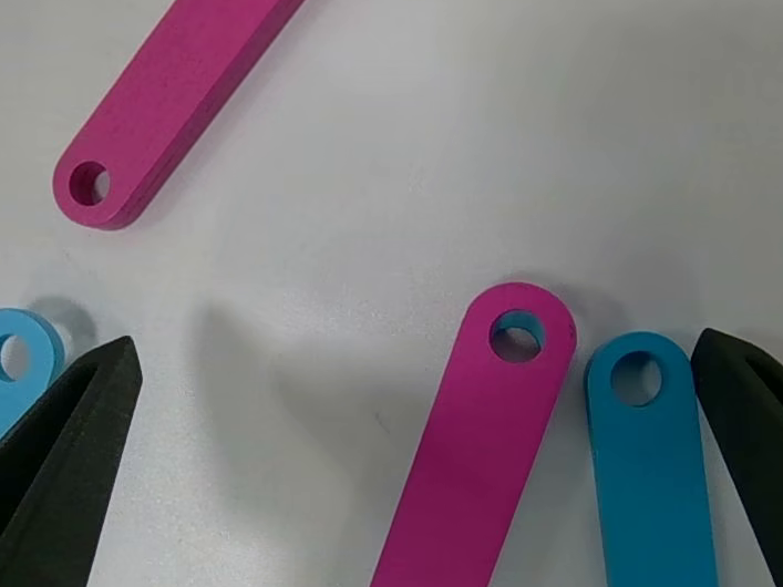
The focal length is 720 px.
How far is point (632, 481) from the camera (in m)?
0.13
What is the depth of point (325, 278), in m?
0.14
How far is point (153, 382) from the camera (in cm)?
15.1
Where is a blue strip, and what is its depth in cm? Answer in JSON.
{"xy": [647, 448], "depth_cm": 12.7}
